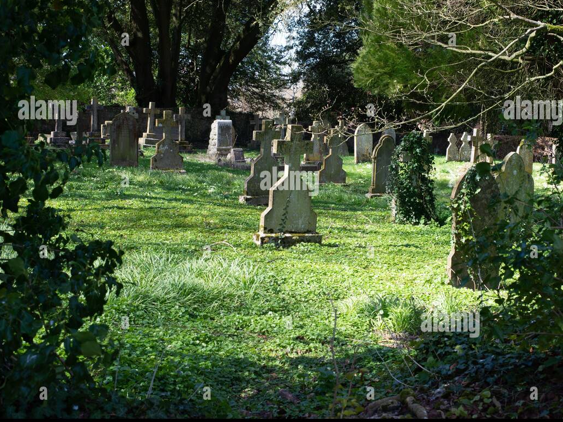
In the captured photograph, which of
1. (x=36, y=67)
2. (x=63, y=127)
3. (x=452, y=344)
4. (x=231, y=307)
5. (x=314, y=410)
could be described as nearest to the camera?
(x=36, y=67)

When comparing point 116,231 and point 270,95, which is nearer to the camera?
point 116,231

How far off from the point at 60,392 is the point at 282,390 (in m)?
1.92

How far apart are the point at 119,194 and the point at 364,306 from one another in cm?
895

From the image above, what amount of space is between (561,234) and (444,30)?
9.42 m

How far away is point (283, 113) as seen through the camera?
1191 inches

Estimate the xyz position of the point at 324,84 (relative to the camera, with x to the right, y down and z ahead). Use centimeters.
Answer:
(227, -670, 3499)

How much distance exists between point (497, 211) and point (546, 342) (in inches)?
175

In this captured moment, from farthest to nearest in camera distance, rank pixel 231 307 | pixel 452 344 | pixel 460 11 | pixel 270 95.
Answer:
pixel 270 95, pixel 460 11, pixel 231 307, pixel 452 344

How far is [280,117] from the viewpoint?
1073 inches

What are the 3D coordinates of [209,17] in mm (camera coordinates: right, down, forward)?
(-3603, -9647, 33014)

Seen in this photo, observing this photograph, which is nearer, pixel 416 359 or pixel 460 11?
pixel 416 359

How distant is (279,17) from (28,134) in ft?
78.4

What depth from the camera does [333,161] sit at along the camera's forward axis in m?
18.2

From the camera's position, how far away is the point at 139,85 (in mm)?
32014

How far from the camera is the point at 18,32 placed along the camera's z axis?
135 inches

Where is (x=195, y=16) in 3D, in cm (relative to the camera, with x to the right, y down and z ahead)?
(-425, -966, 3299)

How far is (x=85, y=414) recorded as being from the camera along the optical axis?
3.88m

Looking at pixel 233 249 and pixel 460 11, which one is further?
pixel 460 11

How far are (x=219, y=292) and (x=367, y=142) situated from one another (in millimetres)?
19262

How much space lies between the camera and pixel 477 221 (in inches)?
317

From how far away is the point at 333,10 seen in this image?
29.7 m

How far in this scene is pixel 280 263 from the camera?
9.12 meters
